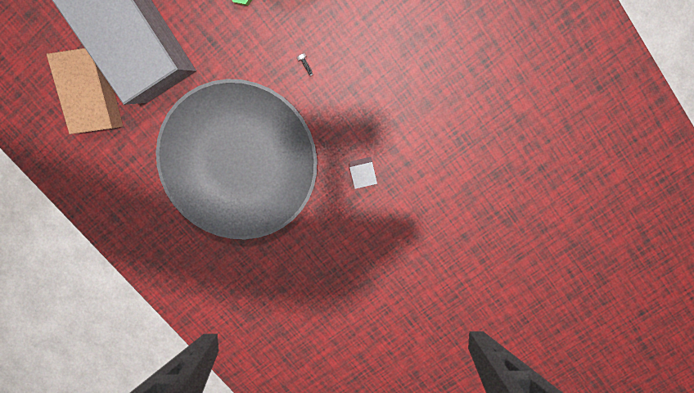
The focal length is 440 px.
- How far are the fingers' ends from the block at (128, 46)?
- 0.328 m
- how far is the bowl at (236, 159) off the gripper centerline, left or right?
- left: 0.102 m
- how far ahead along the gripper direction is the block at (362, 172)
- 0.262 m
